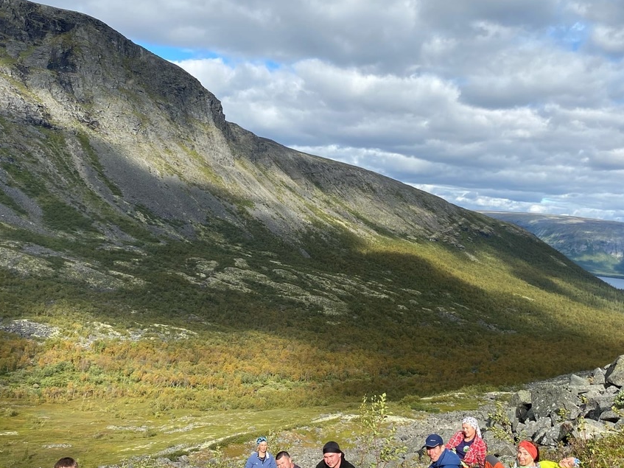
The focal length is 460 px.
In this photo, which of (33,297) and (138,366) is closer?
(138,366)

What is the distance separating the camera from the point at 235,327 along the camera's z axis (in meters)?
65.0

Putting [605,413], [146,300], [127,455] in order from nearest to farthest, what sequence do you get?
[605,413] → [127,455] → [146,300]

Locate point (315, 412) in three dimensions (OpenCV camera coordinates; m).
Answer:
(0.35, 15.29, 38.05)

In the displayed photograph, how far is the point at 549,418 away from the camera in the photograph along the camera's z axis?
19963mm

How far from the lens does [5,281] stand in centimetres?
6027

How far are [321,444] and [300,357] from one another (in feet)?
91.6

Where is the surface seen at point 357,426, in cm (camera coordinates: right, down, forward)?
(330, 1389, 3176)

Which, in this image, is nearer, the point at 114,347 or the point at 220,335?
the point at 114,347

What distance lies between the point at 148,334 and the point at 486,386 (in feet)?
129

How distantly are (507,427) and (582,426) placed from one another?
1142 cm

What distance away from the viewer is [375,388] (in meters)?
47.8

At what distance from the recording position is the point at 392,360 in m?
58.5

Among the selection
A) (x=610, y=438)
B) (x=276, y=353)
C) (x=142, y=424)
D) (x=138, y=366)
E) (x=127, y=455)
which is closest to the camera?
(x=610, y=438)

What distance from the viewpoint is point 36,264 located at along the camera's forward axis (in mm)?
68783

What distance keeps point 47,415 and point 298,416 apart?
60.7 ft

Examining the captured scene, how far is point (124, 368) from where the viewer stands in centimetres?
4538

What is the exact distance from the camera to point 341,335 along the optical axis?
6752 centimetres

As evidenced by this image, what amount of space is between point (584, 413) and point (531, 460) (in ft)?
36.5

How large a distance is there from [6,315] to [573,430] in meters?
55.4

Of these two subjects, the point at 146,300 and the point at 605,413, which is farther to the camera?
the point at 146,300

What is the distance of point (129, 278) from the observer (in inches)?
2893

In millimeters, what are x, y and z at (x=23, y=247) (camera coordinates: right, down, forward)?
(-43969, 2540, 74545)
